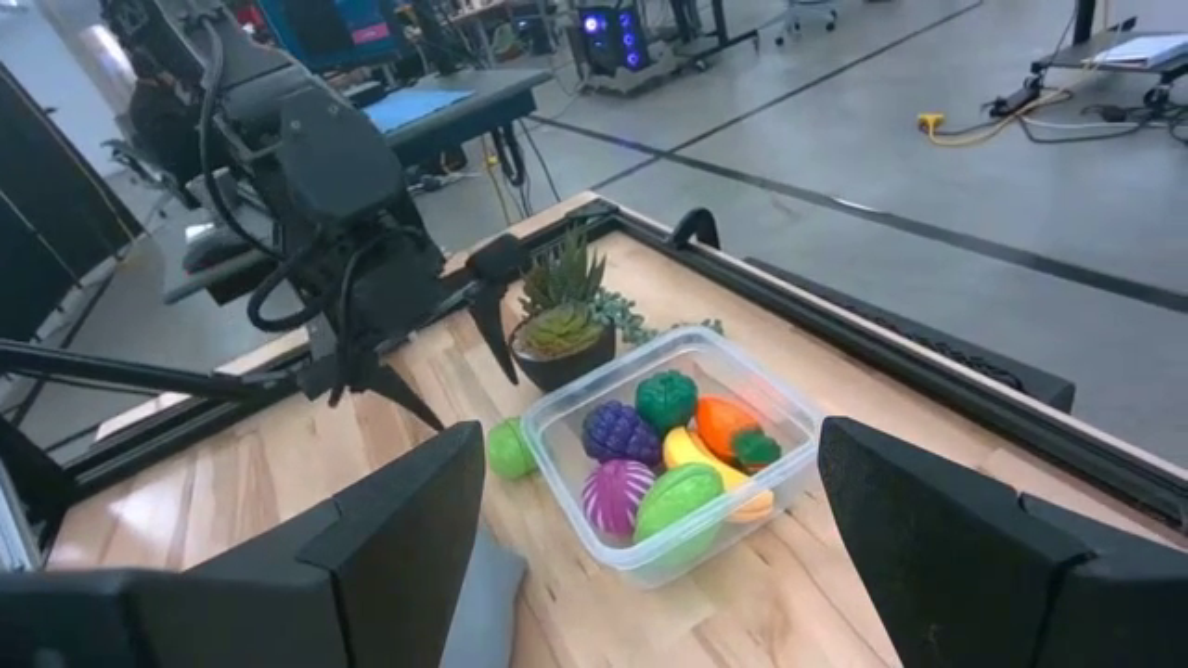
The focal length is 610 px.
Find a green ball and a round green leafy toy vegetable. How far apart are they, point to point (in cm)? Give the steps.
Green ball: pixel (509, 455), depth ≈ 48.5 cm
Round green leafy toy vegetable: pixel (665, 392), depth ≈ 46.1 cm
Difference in the image plane ≈ 13.3 cm
Depth difference = 48.5 − 46.1 = 2.4 cm
Distance = √(difference in the image plane² + depth difference²) = √(13.3² + 2.4²) = 13.5 cm
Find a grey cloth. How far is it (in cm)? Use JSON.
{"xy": [485, 615], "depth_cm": 37.0}
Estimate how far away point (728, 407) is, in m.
0.451
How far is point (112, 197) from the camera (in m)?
4.323
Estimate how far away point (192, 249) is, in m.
1.020
